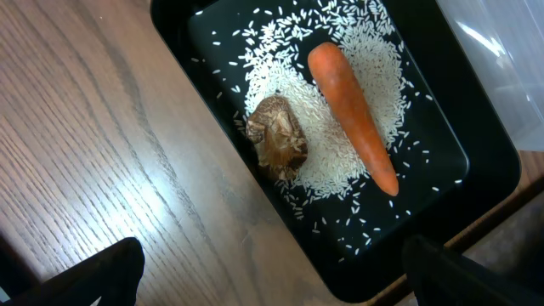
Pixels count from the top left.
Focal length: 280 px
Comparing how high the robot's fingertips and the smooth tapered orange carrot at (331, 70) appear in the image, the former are lower.
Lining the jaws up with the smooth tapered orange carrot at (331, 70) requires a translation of 0.044 m right and 0.036 m up.
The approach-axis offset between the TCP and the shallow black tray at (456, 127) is 0.166 m.
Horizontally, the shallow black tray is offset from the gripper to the right.
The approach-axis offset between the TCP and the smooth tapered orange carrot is 0.145 m.
